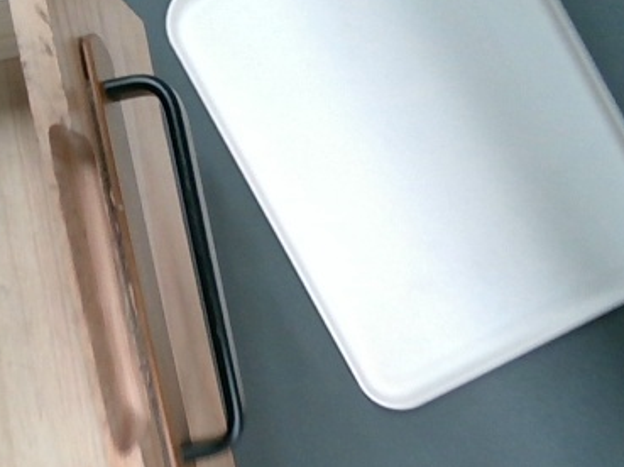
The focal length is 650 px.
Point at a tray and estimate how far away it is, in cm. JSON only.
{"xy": [437, 154], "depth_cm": 51.3}
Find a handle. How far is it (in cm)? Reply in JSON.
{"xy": [129, 87], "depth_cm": 27.1}
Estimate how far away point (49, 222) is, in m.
0.343
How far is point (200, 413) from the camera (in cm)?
30.2
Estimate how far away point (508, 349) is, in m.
0.519
